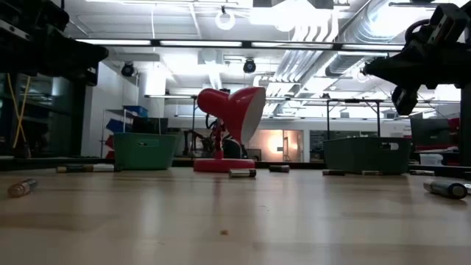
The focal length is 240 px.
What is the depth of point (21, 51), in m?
0.318
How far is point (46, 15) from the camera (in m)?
0.365
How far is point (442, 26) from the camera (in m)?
0.339
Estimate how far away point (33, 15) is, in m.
0.346
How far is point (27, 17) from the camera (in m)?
0.347
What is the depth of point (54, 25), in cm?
38.2
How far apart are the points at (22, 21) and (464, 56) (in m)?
0.652
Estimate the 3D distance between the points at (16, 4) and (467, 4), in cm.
72.6
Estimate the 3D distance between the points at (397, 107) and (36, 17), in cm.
62.1
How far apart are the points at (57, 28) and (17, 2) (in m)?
0.073
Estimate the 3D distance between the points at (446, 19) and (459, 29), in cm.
2.0
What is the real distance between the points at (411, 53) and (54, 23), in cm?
57.3
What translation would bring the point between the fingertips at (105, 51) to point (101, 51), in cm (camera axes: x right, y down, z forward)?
-0.3, 0.2, -0.5
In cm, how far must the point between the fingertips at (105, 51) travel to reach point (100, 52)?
0.8
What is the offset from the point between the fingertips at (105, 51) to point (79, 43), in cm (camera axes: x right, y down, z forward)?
-3.3, -0.7, -1.1
